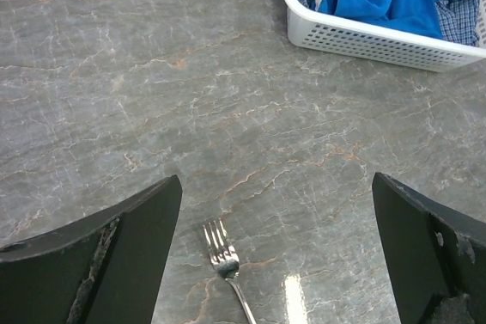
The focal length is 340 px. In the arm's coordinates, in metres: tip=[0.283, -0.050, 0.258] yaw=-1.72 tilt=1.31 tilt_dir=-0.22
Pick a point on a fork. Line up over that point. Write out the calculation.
Fork: at (224, 257)
Going straight down, the gripper lands at: (220, 246)
Gap right in the image ≈ 0.005 m
Gap up in the image ≈ -0.010 m
Image right, in the arm's axes = (cos(yaw), sin(yaw)) = (cos(-1.72), sin(-1.72)) = (-0.149, -0.989)
Image up, in the arm's axes = (-sin(yaw), cos(yaw)) = (0.989, -0.149)
Move = gap right × image right + gap up × image up = 0.005 × (-0.149, -0.989) + (-0.010) × (0.989, -0.149) = (-0.011, -0.003) m
New position = tip + move = (0.283, -0.050) + (-0.011, -0.003) = (0.272, -0.053) m
Length of the move = √((-0.011)² + (-0.003)²) = 0.011 m
Lined up before the move (within 0.02 m)? 0.011 < 0.02, so yes
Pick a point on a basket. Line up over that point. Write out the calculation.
Basket: at (318, 31)
Going straight down, the gripper lands at: (220, 246)
Gap right in the image ≈ 0.099 m
Gap up in the image ≈ 0.260 m
Image right, in the arm's axes = (cos(yaw), sin(yaw)) = (cos(-1.72), sin(-1.72)) = (-0.149, -0.989)
Image up, in the arm's axes = (-sin(yaw), cos(yaw)) = (0.989, -0.149)
Move = gap right × image right + gap up × image up = 0.099 × (-0.149, -0.989) + 0.260 × (0.989, -0.149) = (0.242, -0.137) m
New position = tip + move = (0.283, -0.050) + (0.242, -0.137) = (0.525, -0.187) m
Length of the move = √(0.242² + (-0.137)²) = 0.278 m
Lined up before the move (within 0.02 m)? 0.278 ≥ 0.02, so no
